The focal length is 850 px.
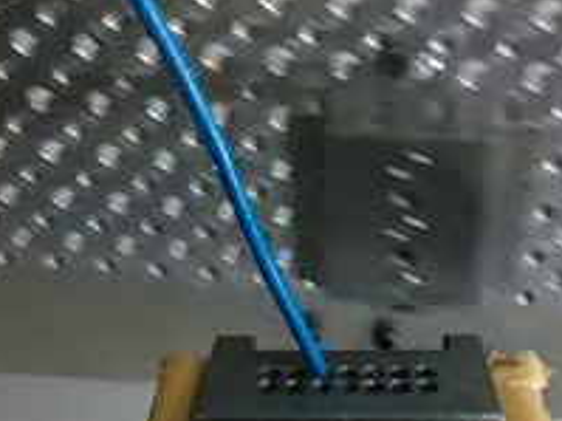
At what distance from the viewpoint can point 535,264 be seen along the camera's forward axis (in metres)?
0.302

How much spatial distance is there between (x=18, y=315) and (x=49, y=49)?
0.126m

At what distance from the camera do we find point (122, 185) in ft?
1.006

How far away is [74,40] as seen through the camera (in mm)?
275

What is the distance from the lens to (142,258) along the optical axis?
12.83 inches

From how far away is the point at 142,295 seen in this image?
1.107 feet

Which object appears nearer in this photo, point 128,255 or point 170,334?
point 128,255

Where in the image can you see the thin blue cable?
(204, 128)

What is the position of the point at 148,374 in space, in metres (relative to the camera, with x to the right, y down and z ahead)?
(-0.057, 0.070, 0.365)

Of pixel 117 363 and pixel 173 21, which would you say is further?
pixel 117 363

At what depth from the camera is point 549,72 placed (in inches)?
10.16

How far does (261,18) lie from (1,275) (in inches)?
6.13

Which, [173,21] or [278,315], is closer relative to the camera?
[173,21]

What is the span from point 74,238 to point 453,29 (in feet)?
0.531

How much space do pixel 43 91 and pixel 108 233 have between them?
0.192ft

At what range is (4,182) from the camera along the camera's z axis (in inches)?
12.33

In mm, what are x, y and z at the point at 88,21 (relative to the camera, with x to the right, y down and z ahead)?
(-59, -58, 270)

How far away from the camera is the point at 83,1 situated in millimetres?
267
